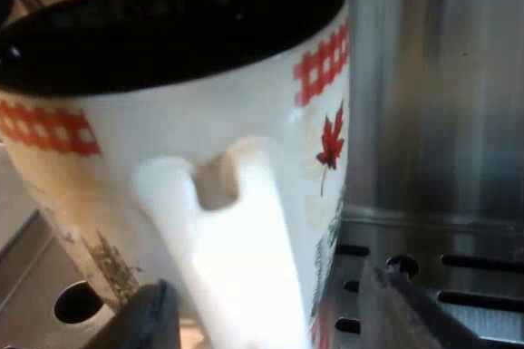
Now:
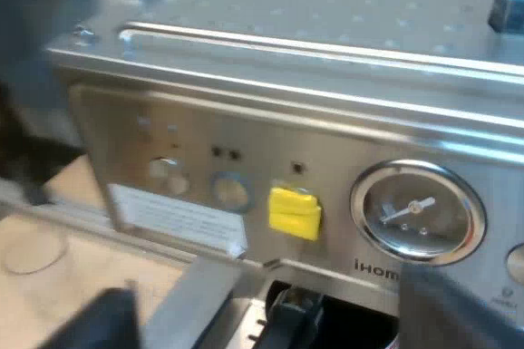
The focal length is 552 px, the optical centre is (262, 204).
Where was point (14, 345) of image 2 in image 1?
out of view
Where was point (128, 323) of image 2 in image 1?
on the gripper
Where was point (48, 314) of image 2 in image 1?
out of view
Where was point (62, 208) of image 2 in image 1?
out of view
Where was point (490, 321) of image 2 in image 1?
on the gripper
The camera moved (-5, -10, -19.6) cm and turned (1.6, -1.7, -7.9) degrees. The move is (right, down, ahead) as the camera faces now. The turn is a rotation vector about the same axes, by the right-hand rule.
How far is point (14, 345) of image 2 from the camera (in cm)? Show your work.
Same point in image 1: out of view, so can't triangulate
Depth by eye ≈ 54.6 cm
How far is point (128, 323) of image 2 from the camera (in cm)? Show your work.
Same point in image 1: it moves with the camera, so can't triangulate
Depth by eye ≈ 10.8 cm
